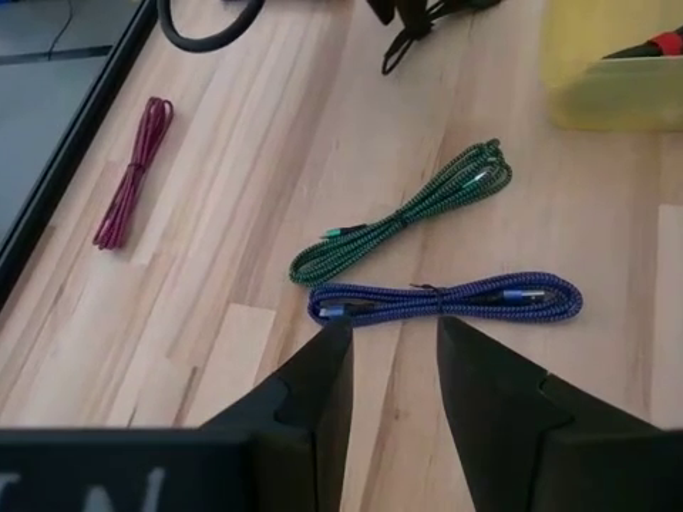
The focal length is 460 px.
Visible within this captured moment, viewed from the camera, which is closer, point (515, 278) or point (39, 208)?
point (515, 278)

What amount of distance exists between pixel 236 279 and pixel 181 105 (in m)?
0.226

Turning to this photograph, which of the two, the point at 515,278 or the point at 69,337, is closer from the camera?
the point at 515,278

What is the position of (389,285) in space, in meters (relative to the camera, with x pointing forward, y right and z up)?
(0.310, 0.032, -0.020)

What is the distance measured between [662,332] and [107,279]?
41.7cm

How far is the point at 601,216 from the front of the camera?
278 mm

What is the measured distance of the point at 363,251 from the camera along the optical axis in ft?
1.037

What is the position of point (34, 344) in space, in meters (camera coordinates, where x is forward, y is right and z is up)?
(0.410, -0.269, -0.078)

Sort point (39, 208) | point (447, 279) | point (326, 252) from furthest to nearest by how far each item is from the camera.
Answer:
point (39, 208) → point (326, 252) → point (447, 279)

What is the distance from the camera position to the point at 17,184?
2.226 metres

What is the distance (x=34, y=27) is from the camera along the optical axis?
2877 millimetres

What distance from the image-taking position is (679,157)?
275 mm

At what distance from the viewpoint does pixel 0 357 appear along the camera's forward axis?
1.372 ft

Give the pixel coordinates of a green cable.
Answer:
(404, 214)

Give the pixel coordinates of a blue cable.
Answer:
[446, 300]

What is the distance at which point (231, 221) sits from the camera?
0.386m

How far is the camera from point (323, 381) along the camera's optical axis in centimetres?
7.2

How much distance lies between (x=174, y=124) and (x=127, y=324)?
0.210m

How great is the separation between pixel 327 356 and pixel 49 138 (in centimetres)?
270.5
